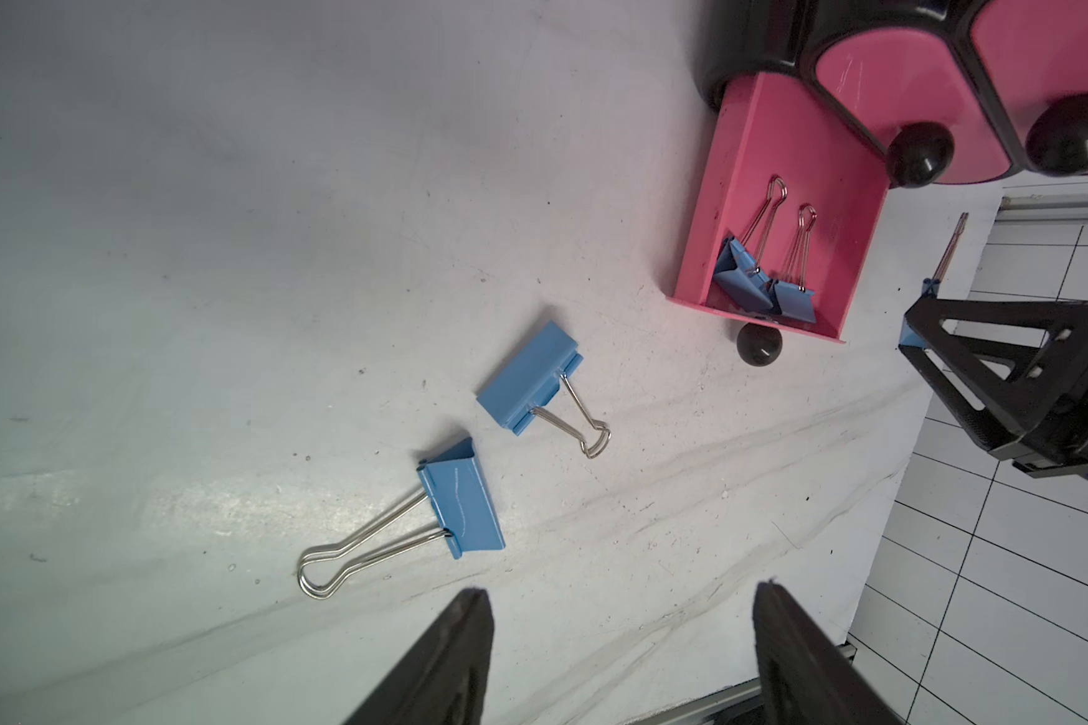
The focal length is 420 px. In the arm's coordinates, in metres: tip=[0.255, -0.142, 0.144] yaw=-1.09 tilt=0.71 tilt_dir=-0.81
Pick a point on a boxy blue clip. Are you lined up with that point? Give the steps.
Boxy blue clip: at (517, 396)
Where the gripper would land if lowered vertically: (427, 418)
Offset right in the picture ≈ 0.037 m
Offset up in the picture ≈ 0.006 m
Picture right, in the arm's axes = (cos(yaw), sin(yaw)) = (cos(-1.09), sin(-1.09)) = (0.462, -0.887)
Picture up, in the arm's axes = (-sin(yaw), cos(yaw)) = (0.887, 0.462)
Move = offset right × picture right + offset up × picture up = 0.037 × (0.462, -0.887) + 0.006 × (0.887, 0.462) = (0.022, -0.030) m
Goal = tip + move = (0.255, -0.142) + (0.022, -0.030) = (0.277, -0.172) m
Length of the move = √(0.022² + (-0.030)²) = 0.037 m
Lined up (within 0.02 m)? 0.037 ≥ 0.02, so no
